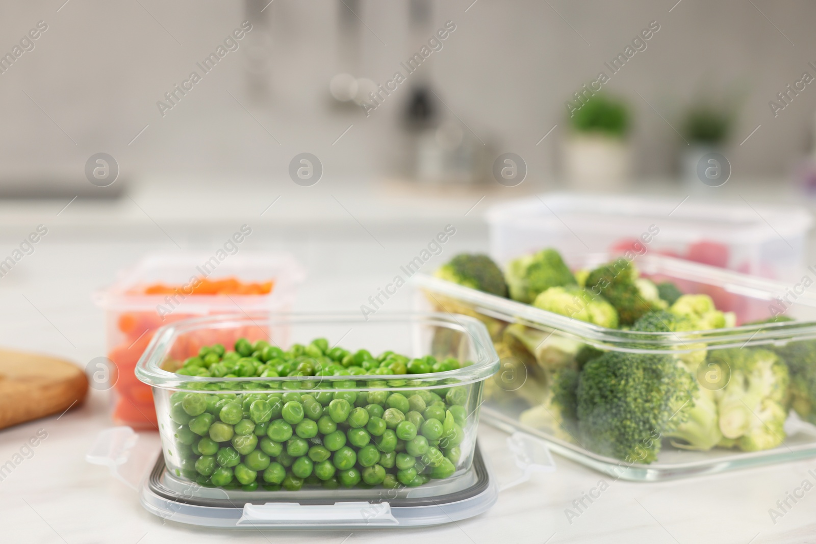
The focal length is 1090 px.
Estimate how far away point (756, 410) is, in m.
0.541
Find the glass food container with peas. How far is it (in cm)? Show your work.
Location: (319, 405)
Edge pixels: (157, 409), (481, 399)
Span in the image = √((481 - 157)² + (409 - 399)²) = 324 px
Real span ≈ 14.2 cm
Depth = focal length × real span / span in the image = 1090 × 14.2 / 324 = 47.8 cm
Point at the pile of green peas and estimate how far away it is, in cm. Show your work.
Location: (316, 429)
Edge pixels: (174, 426), (463, 432)
Span in the image = √((463 - 174)² + (432 - 426)²) = 289 px
Real span ≈ 12.6 cm
Depth = focal length × real span / span in the image = 1090 × 12.6 / 289 = 47.5 cm
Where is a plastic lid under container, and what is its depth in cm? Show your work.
Location: (322, 501)
Edge pixels: (144, 504), (496, 497)
Span in the image = √((496 - 144)² + (504 - 497)²) = 352 px
Real span ≈ 15.5 cm
Depth = focal length × real span / span in the image = 1090 × 15.5 / 352 = 48.0 cm
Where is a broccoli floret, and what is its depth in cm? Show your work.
Location: (632, 404)
Edge pixels: (580, 434), (687, 371)
Span in the image = √((687 - 580)² + (434 - 371)²) = 124 px
Real span ≈ 5.9 cm
Depth = focal length × real span / span in the image = 1090 × 5.9 / 124 = 51.9 cm
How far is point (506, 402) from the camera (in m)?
0.593
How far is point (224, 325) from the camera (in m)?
0.578
